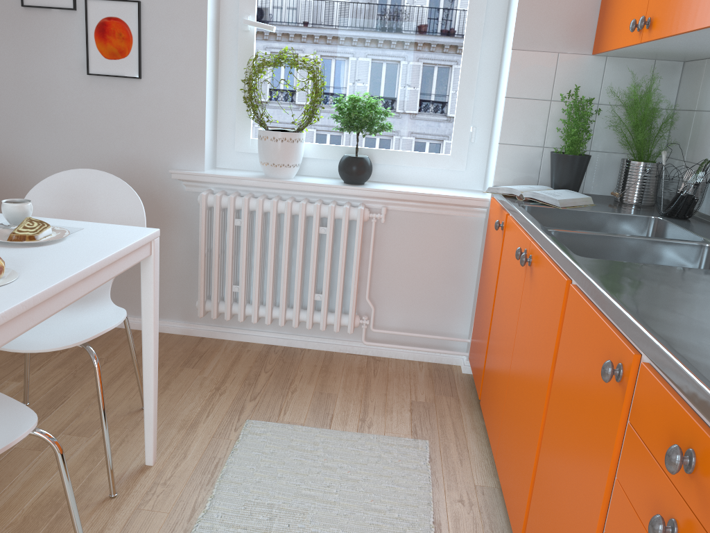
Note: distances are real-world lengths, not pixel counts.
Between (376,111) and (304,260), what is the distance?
2.42 feet

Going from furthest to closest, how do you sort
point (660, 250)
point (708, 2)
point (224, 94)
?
point (224, 94)
point (660, 250)
point (708, 2)

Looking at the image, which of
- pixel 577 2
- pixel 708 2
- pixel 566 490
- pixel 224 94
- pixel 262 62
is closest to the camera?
pixel 566 490

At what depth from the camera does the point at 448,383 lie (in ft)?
8.87

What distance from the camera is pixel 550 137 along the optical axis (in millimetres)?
2534

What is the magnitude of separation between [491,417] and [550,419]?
722 millimetres

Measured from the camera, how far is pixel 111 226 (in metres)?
1.78

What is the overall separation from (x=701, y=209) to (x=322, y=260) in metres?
1.53

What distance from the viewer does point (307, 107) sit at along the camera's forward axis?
2.75 metres

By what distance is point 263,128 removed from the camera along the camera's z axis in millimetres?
2777

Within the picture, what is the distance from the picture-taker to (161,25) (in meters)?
2.67

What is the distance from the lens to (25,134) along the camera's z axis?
286cm

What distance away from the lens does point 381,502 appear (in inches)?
73.4

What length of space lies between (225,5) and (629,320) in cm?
239

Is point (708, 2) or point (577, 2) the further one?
point (577, 2)

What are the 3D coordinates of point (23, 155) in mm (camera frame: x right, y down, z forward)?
(-1469, -490, 2881)

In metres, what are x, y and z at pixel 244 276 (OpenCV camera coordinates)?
(-0.42, 0.08, 2.78)

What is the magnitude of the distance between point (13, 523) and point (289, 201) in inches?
60.9

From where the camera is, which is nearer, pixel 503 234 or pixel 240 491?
pixel 240 491

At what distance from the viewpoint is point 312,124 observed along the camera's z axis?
9.43 feet

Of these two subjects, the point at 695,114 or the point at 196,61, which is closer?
the point at 695,114

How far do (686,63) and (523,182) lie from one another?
2.46 feet

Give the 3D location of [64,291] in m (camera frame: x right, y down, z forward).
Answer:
(-0.58, 0.07, 1.31)
